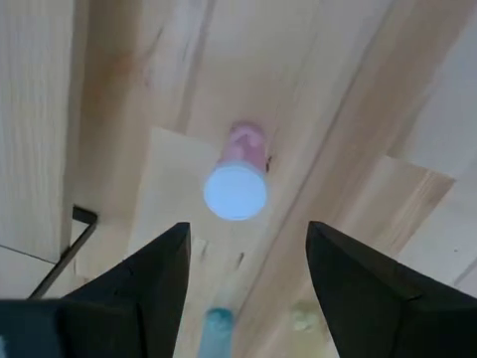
How much lateral travel brings the tool tip in line with the round white cap, in centimetres? Just the number. Use signs: + is right.
-0.4
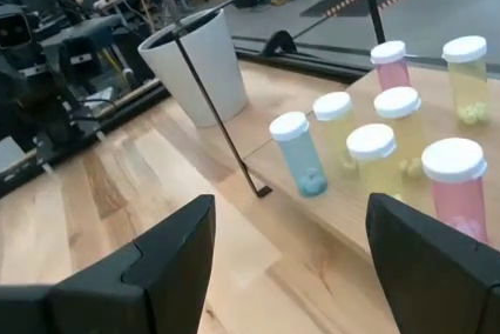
How much lateral travel brings the tool tip in line with the pink bottle @ (389, 53), in centimetres? Just the number. Positive means right.
9.0
